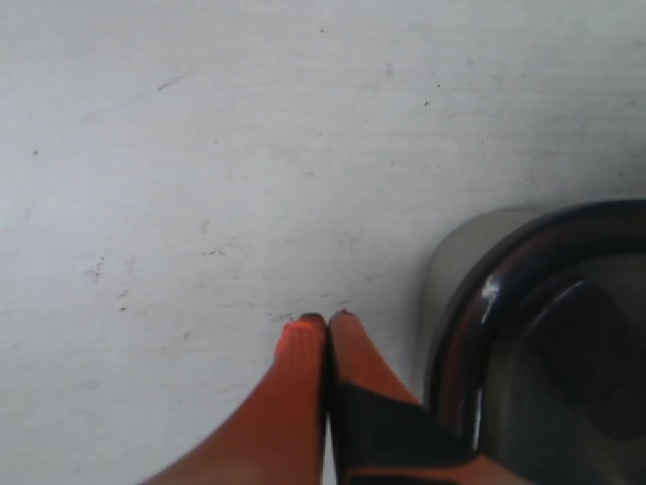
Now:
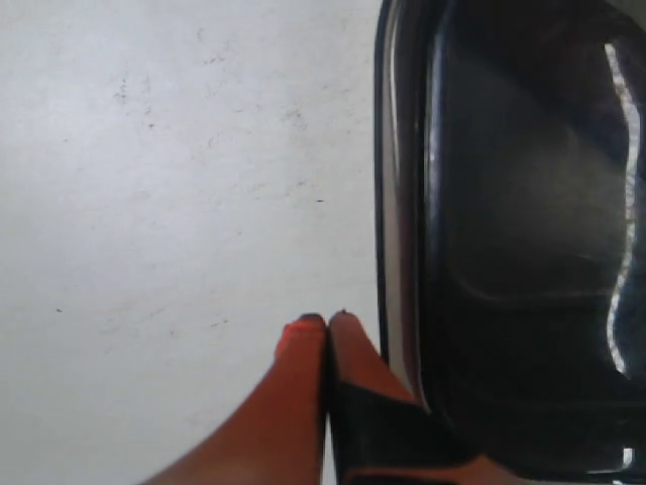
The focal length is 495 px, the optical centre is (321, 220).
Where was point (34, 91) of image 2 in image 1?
out of view
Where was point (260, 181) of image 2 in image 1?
[236, 382]
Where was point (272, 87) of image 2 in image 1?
[270, 288]
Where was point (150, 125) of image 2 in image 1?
[122, 309]
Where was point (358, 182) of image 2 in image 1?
hidden
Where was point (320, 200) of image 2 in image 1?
hidden
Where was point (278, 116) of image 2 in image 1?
[270, 318]
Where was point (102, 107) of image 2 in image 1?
[67, 282]
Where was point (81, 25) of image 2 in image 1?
[68, 193]
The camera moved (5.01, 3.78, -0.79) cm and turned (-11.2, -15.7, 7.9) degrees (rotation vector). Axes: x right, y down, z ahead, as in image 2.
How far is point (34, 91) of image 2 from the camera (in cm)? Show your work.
In image 1: out of view, so can't triangulate
Estimated depth ≈ 19.6 cm
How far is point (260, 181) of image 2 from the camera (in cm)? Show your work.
In image 1: (236, 382)
Lens distortion: small
Corrected for the turn = (236, 382) rotated by (11.2, 15.7, -7.9) degrees = (389, 280)
Disparity in x = 389 - 260 = 129 px
Pixels from centre = 389 - 321 = 68 px
Depth = (focal length * move right - pixels from centre * move ahead) / disparity = (495 * 5.01 - 68 * (-0.79)) / 129 = (2479.95 - (-53.72)) / 129 = 2533.67 / 129 = 19.6 cm
